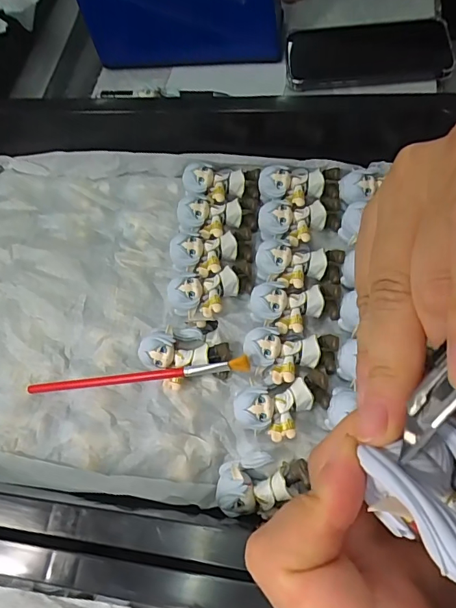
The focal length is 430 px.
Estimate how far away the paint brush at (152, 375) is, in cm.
30.1
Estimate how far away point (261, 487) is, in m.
0.260
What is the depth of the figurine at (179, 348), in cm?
30.6
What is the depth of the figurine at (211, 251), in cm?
33.3
